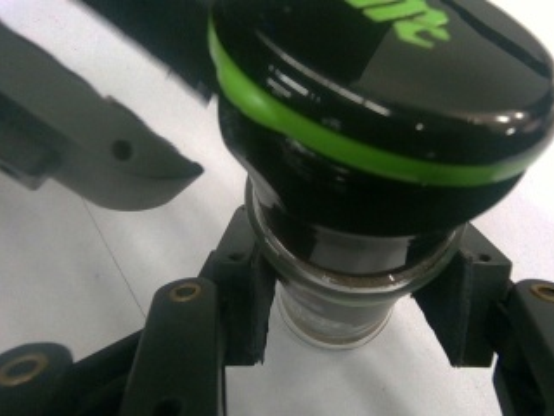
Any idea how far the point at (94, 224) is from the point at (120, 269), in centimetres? 2.4
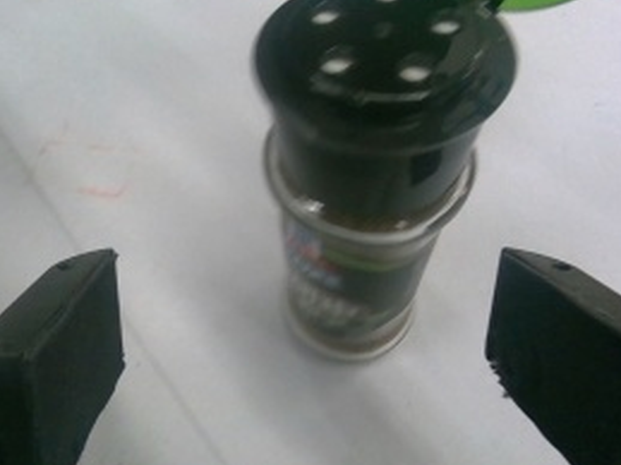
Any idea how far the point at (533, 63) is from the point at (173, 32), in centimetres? 16.1
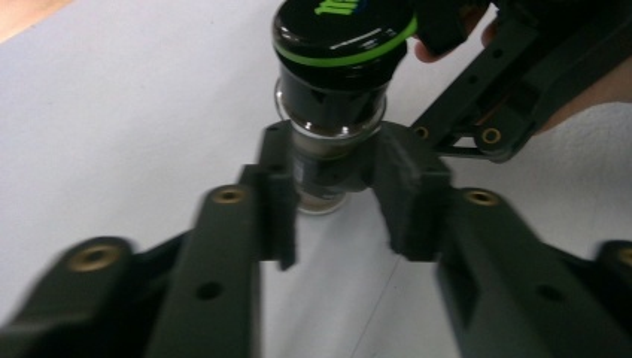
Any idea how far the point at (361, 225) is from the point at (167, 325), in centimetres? 13.8
